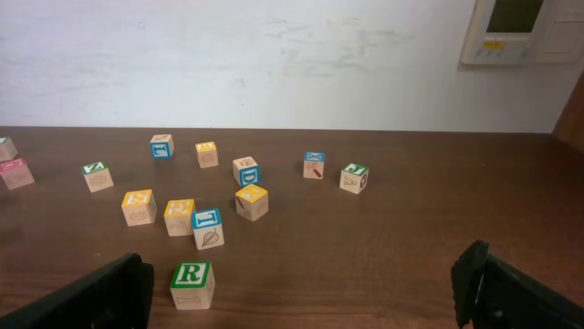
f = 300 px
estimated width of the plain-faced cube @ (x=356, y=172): 3.8 cm
